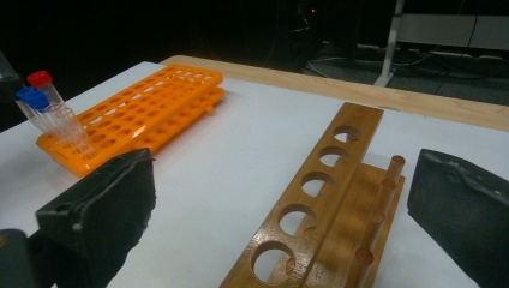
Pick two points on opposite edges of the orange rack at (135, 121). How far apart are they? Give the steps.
Actual size ≈ 23.9 cm
Opposite edges: (61, 164), (221, 76)
Apparent size = √((221 - 61)² + (164 - 76)²) = 183 px
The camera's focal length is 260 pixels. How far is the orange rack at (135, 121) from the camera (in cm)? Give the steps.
Depth = focal length · actual size / apparent size = 260 · 23.9 / 183 = 34.0 cm
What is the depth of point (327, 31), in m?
1.917
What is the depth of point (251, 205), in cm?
26.9
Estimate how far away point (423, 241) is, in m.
0.218
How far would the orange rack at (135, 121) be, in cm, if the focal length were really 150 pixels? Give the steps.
Depth = focal length · actual size / apparent size = 150 · 23.9 / 183 = 19.6 cm
